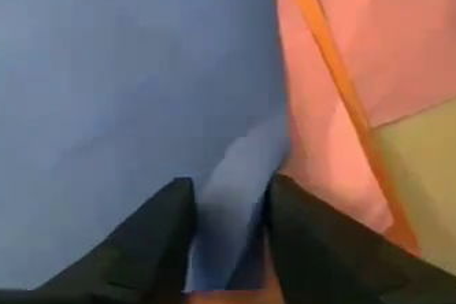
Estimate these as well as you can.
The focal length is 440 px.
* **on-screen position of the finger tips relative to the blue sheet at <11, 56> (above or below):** below
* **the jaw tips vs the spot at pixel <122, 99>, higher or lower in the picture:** lower
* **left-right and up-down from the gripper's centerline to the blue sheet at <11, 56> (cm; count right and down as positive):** [-6, -3]
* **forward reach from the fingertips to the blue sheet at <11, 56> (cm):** 3
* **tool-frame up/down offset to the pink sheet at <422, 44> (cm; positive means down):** -4
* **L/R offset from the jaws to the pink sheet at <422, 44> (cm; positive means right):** 5
